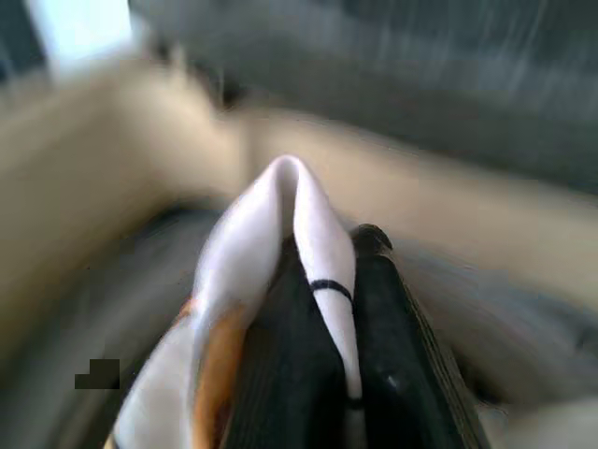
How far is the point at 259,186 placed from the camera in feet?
0.268

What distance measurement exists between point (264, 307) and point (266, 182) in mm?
29

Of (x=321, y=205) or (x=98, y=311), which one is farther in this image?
(x=98, y=311)

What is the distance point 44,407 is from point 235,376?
10.40 inches

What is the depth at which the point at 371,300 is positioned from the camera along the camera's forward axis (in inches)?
2.41

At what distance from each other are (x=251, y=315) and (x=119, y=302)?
0.266 metres

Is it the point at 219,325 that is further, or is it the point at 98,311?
the point at 98,311

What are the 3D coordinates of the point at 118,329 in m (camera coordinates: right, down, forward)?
(-0.136, 0.083, 0.283)

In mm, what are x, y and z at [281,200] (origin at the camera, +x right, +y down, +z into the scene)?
(-4, -4, 81)

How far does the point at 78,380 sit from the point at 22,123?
0.172 metres

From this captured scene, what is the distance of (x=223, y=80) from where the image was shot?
0.222 metres

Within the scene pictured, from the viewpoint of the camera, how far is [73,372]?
0.261 metres

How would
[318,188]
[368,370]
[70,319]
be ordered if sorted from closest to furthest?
[368,370] → [318,188] → [70,319]

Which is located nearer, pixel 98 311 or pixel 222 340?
pixel 222 340

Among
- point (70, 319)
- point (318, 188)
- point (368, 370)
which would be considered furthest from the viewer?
point (70, 319)

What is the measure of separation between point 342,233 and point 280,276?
0.57 inches

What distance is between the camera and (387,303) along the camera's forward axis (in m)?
0.061

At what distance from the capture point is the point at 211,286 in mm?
67

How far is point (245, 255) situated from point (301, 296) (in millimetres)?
15

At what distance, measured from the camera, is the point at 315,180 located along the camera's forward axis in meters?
0.080

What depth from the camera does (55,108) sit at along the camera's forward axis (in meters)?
0.231

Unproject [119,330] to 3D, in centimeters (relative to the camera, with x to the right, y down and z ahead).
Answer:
(-13.5, 8.4, 28.3)

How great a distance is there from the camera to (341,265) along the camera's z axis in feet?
0.214
